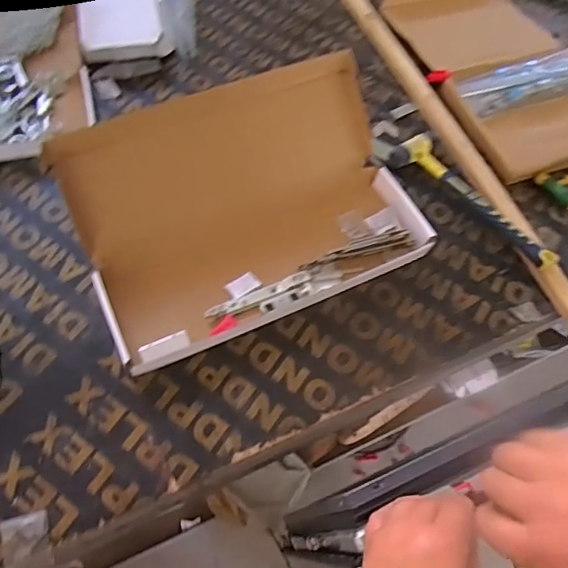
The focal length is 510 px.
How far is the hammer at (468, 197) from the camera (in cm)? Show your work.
Opposite edges: (372, 138), (558, 261)
True span across the line of sight ≈ 30.3 cm
Span in the image = sqrt((558 - 372)^2 + (261 - 138)^2) = 223 px
Depth = focal length * true span / span in the image = 510 * 30.3 / 223 = 69.3 cm
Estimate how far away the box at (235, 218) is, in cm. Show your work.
Opposite edges: (94, 290), (391, 173)
True span across the line of sight ≈ 38.7 cm
Span in the image = sqrt((391 - 94)^2 + (290 - 173)^2) = 319 px
Depth = focal length * true span / span in the image = 510 * 38.7 / 319 = 61.9 cm
